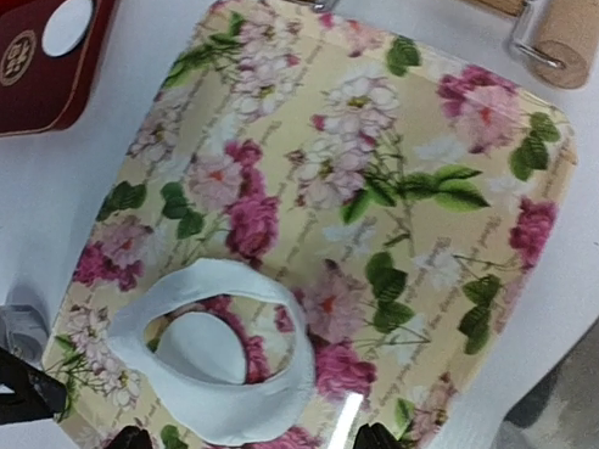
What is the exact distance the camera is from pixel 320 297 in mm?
195

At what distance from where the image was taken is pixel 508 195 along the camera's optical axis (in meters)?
0.18

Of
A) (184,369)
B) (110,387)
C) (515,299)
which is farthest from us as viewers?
(110,387)

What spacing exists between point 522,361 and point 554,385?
2.1 centimetres

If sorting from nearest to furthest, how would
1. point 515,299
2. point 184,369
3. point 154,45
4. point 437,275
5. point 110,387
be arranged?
1. point 515,299
2. point 437,275
3. point 184,369
4. point 110,387
5. point 154,45

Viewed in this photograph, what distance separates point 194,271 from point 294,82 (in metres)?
0.11

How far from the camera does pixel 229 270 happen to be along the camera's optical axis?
0.662ft

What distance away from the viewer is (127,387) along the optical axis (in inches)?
8.71

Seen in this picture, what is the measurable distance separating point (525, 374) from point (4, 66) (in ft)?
1.49

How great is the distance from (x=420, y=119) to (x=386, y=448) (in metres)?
0.16

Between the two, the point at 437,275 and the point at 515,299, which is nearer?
the point at 515,299

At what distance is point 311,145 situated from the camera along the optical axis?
20.6 centimetres

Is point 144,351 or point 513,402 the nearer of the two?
point 513,402

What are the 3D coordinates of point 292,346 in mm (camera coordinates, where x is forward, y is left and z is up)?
(196, 3, -59)

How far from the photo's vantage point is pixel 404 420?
17.9cm

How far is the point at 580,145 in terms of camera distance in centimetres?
17.2

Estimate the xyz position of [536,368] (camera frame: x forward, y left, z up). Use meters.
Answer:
(0.167, -0.112, -0.065)

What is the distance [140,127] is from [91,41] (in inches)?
3.69

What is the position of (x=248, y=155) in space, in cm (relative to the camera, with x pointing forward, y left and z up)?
(21.5, 2.6, 3.6)

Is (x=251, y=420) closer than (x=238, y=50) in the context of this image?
Yes

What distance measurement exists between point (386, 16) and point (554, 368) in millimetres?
196

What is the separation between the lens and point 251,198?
21.2 cm

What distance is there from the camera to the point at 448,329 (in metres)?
0.18
